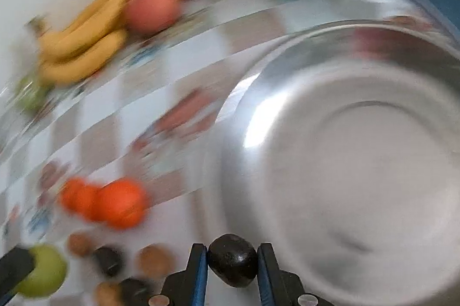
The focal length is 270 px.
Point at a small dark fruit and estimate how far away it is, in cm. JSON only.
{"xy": [231, 268], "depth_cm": 11.2}
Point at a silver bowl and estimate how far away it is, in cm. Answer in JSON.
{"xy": [394, 168], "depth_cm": 15.6}
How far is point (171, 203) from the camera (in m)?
0.207
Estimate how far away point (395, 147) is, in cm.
16.0
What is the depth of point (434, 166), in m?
0.145
